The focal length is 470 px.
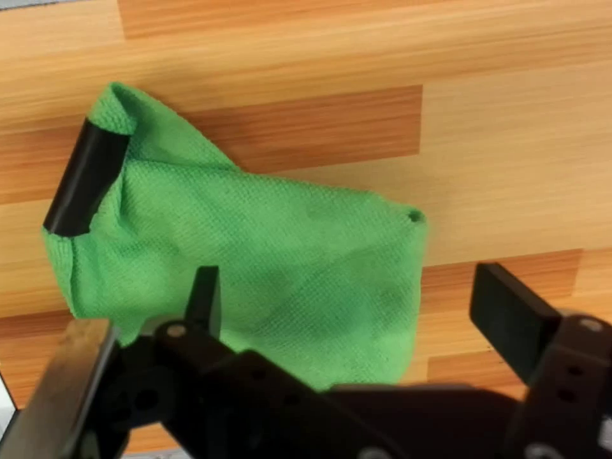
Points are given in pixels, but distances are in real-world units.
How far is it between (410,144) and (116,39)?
13.0 centimetres

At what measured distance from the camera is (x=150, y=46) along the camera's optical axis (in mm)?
180

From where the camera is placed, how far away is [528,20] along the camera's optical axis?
0.636 feet

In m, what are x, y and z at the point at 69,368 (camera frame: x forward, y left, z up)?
(0.094, 0.050, -0.029)

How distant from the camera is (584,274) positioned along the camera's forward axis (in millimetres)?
255

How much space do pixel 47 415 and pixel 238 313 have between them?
0.419 ft

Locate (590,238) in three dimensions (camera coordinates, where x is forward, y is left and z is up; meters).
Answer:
(0.245, -0.140, -0.004)

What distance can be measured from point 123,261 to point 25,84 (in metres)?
0.08

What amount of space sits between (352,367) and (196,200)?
0.11 meters

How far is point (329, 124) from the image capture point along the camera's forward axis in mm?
203

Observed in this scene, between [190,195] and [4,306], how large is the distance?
0.396ft

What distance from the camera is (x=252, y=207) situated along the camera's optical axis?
0.20m

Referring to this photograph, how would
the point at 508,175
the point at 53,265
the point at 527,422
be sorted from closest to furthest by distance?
the point at 527,422 < the point at 53,265 < the point at 508,175

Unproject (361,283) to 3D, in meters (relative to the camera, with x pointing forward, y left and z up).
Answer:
(0.213, -0.024, -0.024)

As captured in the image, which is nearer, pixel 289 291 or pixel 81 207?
pixel 81 207

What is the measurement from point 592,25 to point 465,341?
16.3 centimetres

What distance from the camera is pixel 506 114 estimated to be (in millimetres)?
211

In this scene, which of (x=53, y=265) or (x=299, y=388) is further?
(x=53, y=265)

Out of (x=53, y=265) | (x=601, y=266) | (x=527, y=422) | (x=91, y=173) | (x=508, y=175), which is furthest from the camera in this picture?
(x=601, y=266)

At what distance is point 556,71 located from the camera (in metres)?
0.20

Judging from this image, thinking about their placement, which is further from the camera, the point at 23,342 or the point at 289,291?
the point at 23,342

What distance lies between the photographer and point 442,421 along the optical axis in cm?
8.9

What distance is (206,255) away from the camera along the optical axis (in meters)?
0.20
